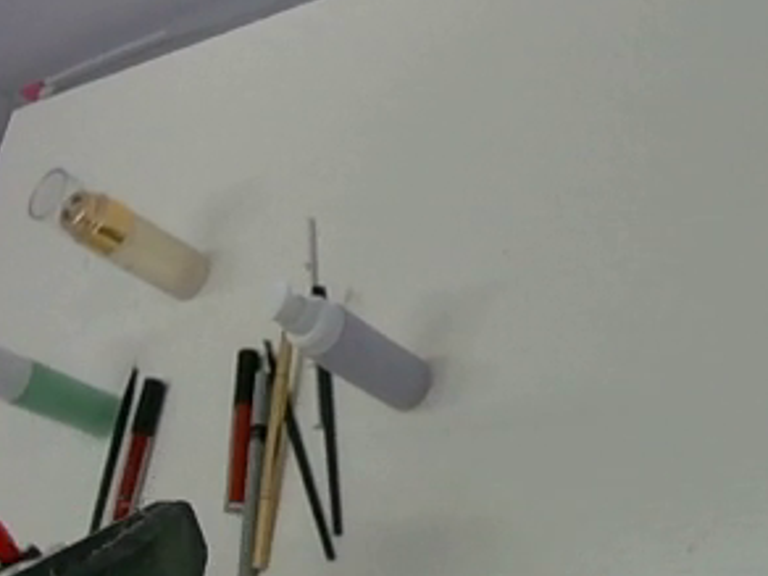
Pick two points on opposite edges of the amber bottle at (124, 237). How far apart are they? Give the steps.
Real size ≈ 12.1 cm
Edge pixels: (37, 185), (203, 285)
Size in the image = √((203 − 37)² + (285 − 185)²) = 194 px
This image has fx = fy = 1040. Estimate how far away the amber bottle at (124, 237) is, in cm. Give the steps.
Distance from the camera = focal length × real size / size in the image = 1040 × 12.1 / 194 = 64.9 cm
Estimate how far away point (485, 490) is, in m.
0.513
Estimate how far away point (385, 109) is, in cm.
66.9
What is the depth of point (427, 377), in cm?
55.9
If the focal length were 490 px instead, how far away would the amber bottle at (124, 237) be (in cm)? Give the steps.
Distance from the camera = focal length × real size / size in the image = 490 × 12.1 / 194 = 30.6 cm
